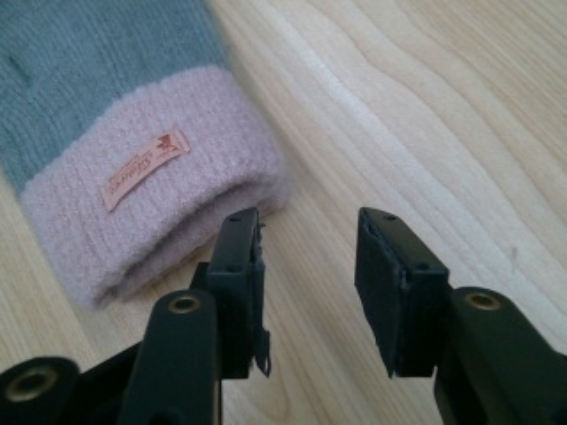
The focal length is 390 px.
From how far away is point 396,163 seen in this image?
0.155 m

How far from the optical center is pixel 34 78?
152 millimetres

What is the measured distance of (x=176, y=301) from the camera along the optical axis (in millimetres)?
69

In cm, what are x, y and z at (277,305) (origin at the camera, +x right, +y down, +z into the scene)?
(-0.2, 3.5, 14.3)

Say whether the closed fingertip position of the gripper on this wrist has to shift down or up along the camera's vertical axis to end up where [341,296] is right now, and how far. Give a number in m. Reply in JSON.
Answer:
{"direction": "down", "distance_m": 0.025}

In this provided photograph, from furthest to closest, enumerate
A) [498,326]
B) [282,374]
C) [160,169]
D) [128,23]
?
[128,23] → [282,374] → [160,169] → [498,326]

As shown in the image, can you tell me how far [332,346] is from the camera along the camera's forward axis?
0.457ft

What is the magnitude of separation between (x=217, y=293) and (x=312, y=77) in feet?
0.396

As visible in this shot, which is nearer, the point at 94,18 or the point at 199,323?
the point at 199,323

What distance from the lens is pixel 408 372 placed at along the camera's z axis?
0.251 ft

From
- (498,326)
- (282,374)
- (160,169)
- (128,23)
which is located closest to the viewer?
(498,326)

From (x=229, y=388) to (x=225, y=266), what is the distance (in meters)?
0.082

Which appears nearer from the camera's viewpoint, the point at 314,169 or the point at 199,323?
the point at 199,323

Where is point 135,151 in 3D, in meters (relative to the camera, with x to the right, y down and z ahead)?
(-0.046, -0.019, 0.120)

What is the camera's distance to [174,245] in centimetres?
12.5

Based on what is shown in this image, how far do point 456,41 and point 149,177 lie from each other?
5.54 inches

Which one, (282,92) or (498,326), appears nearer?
(498,326)

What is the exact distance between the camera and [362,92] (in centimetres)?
16.2

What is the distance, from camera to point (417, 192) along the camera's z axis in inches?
5.97

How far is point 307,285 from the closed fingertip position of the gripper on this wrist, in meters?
0.038

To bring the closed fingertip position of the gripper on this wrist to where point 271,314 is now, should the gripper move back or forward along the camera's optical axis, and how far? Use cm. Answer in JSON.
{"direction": "forward", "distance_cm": 3.0}

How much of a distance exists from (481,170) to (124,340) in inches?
5.97

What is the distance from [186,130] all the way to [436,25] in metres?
0.122

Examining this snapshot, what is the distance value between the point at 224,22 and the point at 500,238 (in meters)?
0.148

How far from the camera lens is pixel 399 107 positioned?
6.31 inches

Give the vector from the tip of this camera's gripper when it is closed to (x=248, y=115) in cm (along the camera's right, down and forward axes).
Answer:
(-1.8, -3.9, 1.7)

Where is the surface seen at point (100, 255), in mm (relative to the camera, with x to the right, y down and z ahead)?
(-54, 13, 113)
